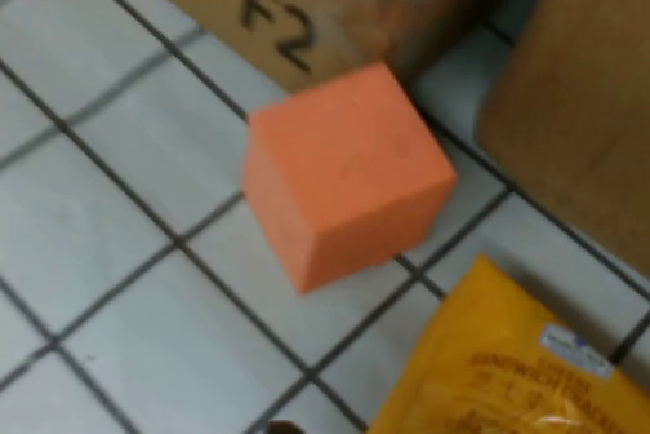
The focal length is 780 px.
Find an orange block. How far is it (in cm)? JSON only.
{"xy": [350, 177], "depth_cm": 16.7}
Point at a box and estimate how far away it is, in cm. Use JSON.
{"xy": [565, 124], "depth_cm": 18.1}
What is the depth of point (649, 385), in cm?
18.8
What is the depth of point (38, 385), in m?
0.179
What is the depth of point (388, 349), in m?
0.188
